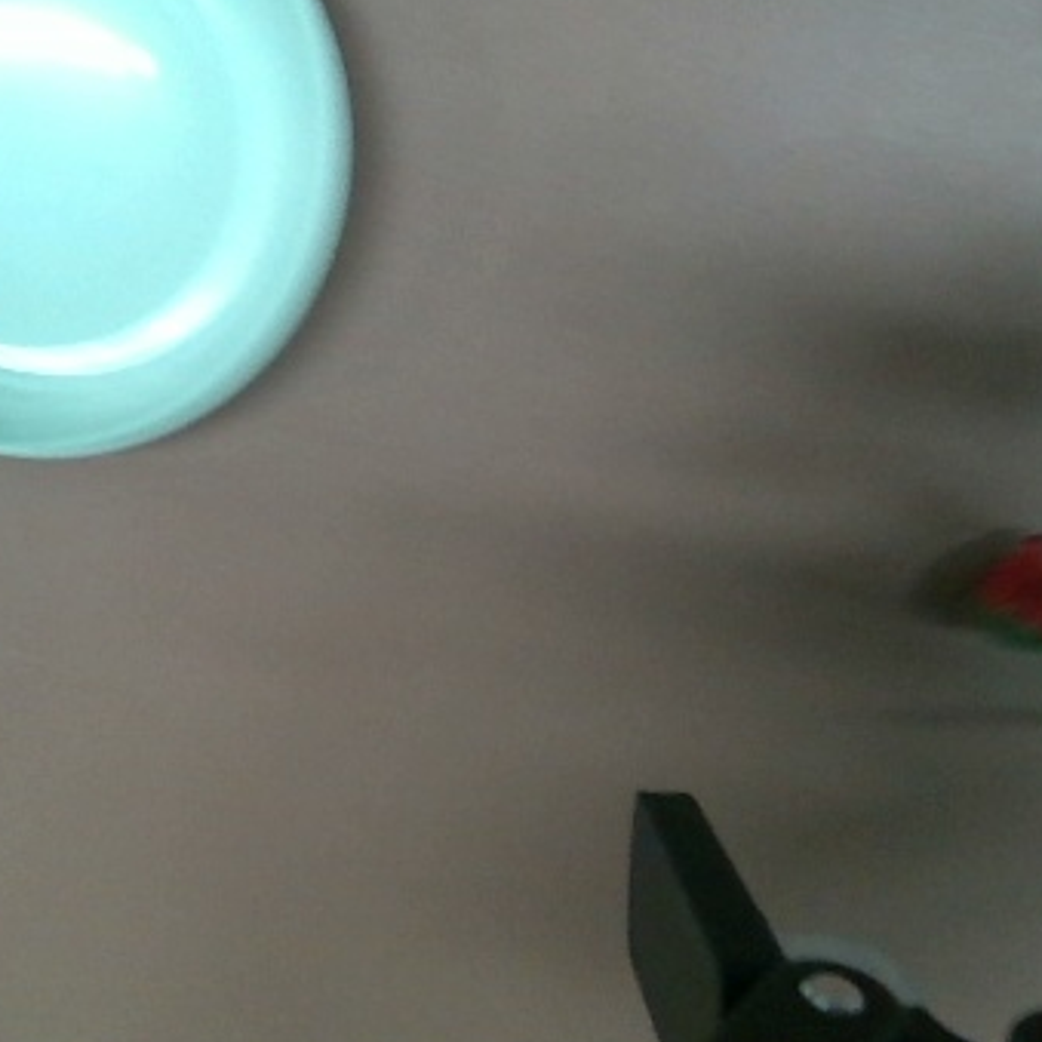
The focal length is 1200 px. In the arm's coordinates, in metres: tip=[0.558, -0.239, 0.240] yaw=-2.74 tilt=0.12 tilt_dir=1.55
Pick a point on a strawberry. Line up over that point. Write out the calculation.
Strawberry: at (1025, 588)
Where the gripper would land: (361, 450)
Gap right in the picture ≈ 0.218 m
Gap up in the picture ≈ -0.046 m
Picture right, in the arm's axes = (cos(yaw), sin(yaw)) = (cos(-2.74), sin(-2.74)) = (-0.920, -0.391)
Picture up, in the arm's axes = (-sin(yaw), cos(yaw)) = (0.391, -0.920)
Move = gap right × picture right + gap up × picture up = 0.218 × (-0.920, -0.391) + (-0.046) × (0.391, -0.920) = (-0.219, -0.043) m
Target = tip + move = (0.558, -0.239) + (-0.219, -0.043) = (0.339, -0.282) m
Distance to move = √((-0.219)² + (-0.043)²) = 0.223 m
Lined up before the move (within 0.02 m)? 0.223 ≥ 0.02, so no
